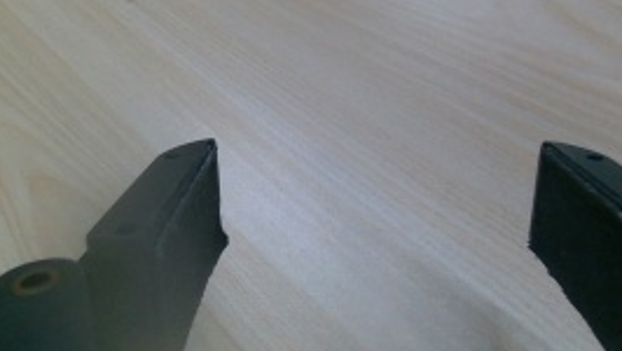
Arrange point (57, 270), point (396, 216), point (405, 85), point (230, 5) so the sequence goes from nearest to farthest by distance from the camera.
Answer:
point (57, 270), point (396, 216), point (405, 85), point (230, 5)

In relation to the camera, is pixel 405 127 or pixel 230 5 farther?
pixel 230 5

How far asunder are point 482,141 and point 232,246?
86 mm

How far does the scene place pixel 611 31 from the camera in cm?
17.8

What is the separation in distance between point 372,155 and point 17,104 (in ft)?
0.482

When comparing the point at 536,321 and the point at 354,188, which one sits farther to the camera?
the point at 354,188

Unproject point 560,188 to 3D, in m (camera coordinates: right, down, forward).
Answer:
(0.044, 0.002, 0.088)

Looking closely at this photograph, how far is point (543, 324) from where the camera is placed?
0.130m

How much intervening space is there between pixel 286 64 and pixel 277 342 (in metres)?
0.104

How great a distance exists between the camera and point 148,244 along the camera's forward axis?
0.223ft

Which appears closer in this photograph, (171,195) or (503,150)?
(171,195)

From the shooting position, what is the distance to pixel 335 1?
212mm

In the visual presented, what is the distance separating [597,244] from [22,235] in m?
0.169

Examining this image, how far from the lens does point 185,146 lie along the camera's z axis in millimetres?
98

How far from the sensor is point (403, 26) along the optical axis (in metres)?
0.196

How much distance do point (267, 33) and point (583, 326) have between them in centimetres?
15.2

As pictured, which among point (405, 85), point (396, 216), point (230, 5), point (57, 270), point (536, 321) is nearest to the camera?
point (57, 270)

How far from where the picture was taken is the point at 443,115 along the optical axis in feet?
0.558

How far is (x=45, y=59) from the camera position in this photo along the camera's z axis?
0.221 metres

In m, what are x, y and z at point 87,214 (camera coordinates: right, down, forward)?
(-0.074, 0.013, 0.172)

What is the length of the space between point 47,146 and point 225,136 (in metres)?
0.069

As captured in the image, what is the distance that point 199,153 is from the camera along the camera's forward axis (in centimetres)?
9.4

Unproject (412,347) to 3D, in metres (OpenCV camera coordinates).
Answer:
(0.026, 0.044, 0.132)
